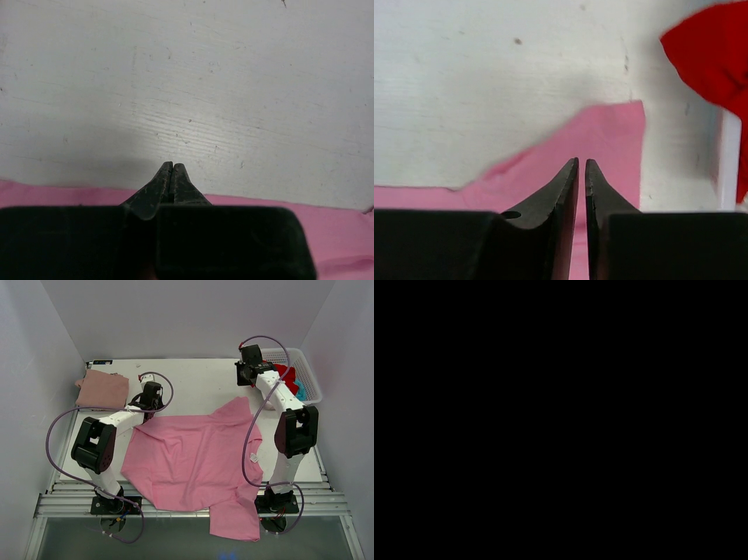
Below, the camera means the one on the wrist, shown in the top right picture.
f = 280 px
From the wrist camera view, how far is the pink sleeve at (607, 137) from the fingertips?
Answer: 14.7 cm
